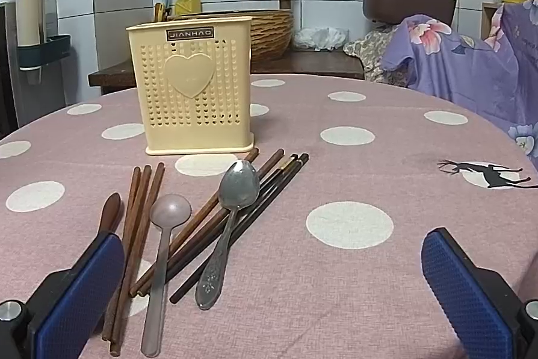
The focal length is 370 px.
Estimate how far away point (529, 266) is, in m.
0.21
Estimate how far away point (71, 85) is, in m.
1.10
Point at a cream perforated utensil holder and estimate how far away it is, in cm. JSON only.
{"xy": [192, 68], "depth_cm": 40.0}
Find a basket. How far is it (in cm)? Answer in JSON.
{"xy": [272, 27], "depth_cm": 99.2}
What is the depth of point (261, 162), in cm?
41.0
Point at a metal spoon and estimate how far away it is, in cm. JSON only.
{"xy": [239, 188], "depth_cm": 31.0}
